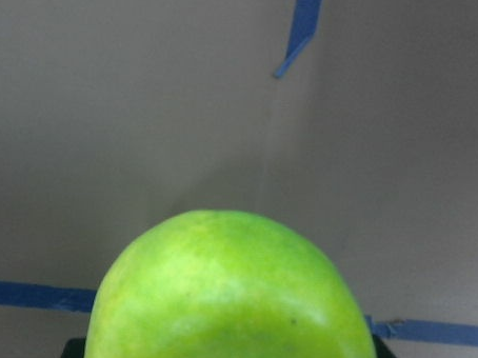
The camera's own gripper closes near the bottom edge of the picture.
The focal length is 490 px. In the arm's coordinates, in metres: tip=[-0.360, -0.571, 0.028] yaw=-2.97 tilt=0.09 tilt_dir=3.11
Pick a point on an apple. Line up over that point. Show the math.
Apple: at (225, 323)
Spot straight below the gripper: (220, 352)
Offset right in the picture ≈ -0.002 m
Offset up in the picture ≈ 0.021 m
Picture right, in the arm's axes = (cos(yaw), sin(yaw)) = (cos(-2.97), sin(-2.97)) = (-0.985, -0.171)
Picture up, in the arm's axes = (-sin(yaw), cos(yaw)) = (0.171, -0.985)
Move = offset right * picture right + offset up * picture up = -0.002 * (-0.985, -0.171) + 0.021 * (0.171, -0.985) = (0.006, -0.020) m
New position = tip + move = (-0.360, -0.571) + (0.006, -0.020) = (-0.354, -0.591) m
Distance to move = sqrt(0.006^2 + (-0.020)^2) = 0.021 m
Lined up to begin with (within 0.02 m)? 0.021 >= 0.02, so no
